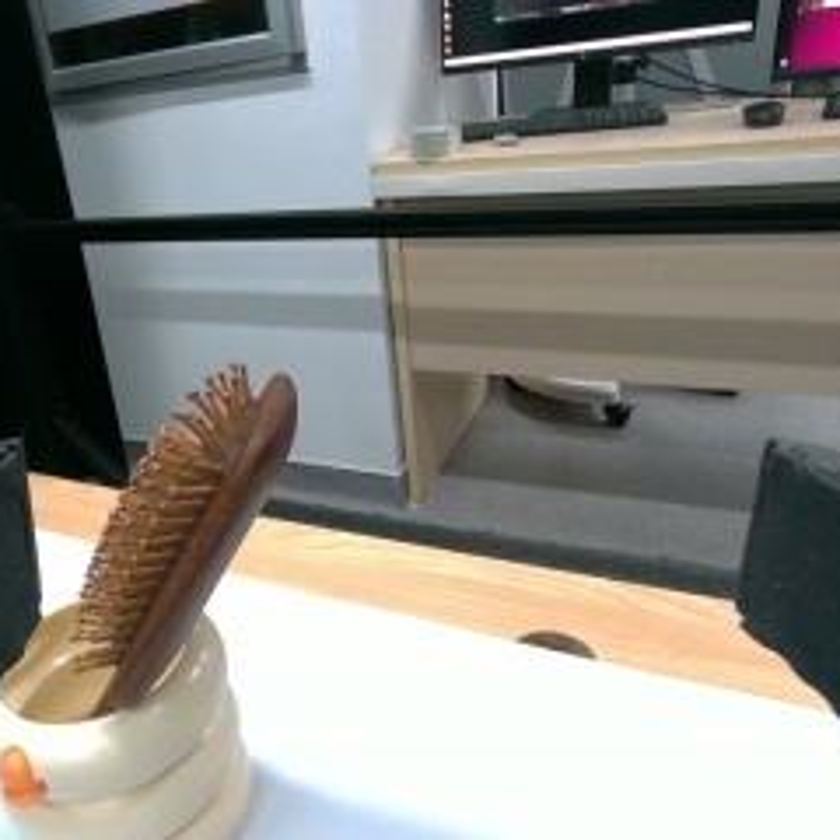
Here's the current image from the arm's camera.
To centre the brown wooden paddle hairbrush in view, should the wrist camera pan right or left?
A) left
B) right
A
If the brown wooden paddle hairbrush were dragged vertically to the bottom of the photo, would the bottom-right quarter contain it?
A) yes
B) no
B
